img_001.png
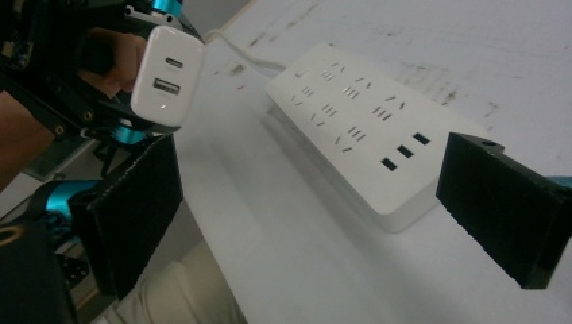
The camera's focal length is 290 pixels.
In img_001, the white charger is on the left.
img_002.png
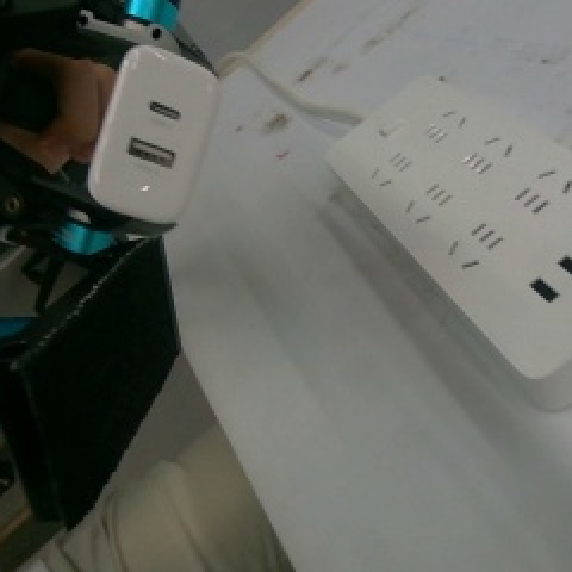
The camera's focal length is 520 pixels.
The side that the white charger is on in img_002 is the left.
